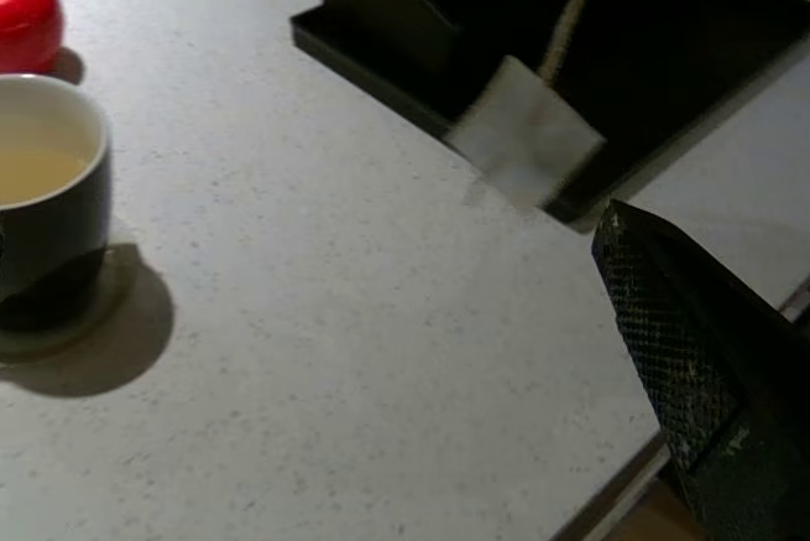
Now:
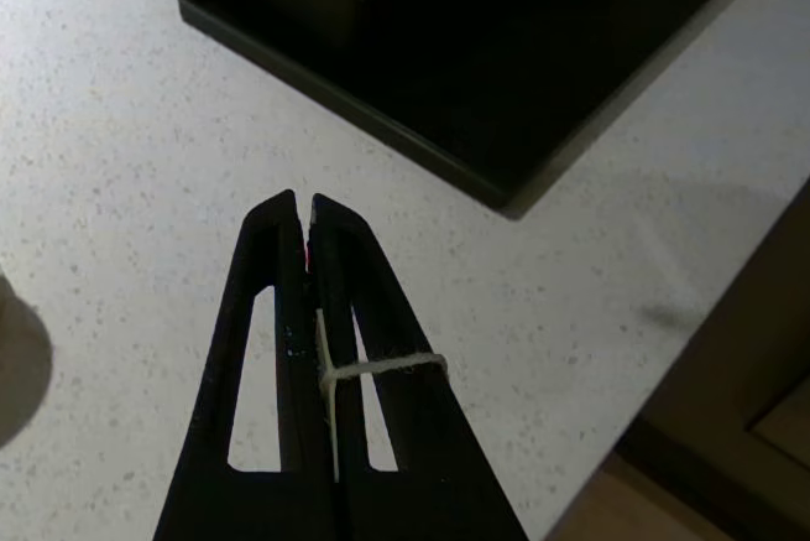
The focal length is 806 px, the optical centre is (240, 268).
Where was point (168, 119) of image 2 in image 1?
[278, 128]
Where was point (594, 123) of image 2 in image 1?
[665, 155]
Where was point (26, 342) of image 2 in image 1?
[153, 300]
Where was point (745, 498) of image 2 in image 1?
out of view
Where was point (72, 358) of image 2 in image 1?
[190, 316]
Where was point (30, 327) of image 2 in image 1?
[156, 289]
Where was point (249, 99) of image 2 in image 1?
[349, 116]
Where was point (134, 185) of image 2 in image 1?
[247, 181]
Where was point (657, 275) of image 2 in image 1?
hidden
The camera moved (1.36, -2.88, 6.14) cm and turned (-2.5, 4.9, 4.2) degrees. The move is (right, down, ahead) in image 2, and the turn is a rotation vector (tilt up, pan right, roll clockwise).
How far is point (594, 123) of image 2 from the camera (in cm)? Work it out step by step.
In image 1: (665, 155)
Lens distortion: small
With the camera's turn undone = (665, 155) rotated by (2.5, -4.9, -4.2) degrees = (573, 97)
Shift in y = 97 − 123 = -26 px
Pixels from centre = 97 − 268 = -171 px
Depth = (focal length × move down − pixels from centre × move ahead) ÷ shift = (806 × (-2.88) − (-171) × 6.14) ÷ (-26) = (-2321.28 − (-1049.94)) ÷ (-26) = -1271.34 ÷ (-26) = 48.9 cm
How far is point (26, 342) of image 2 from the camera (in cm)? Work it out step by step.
In image 1: (153, 300)
Lens distortion: small
With the camera's turn undone = (153, 300) rotated by (2.5, -4.9, -4.2) degrees = (84, 274)
Shift in y = 274 − 342 = -68 px
Pixels from centre = 274 − 268 = 6 px
Depth = (focal length × move down − pixels from centre × move ahead) ÷ shift = (806 × (-2.88) − 6 × 6.14) ÷ (-68) = (-2321.28 − 36.84) ÷ (-68) = -2358.12 ÷ (-68) = 34.7 cm
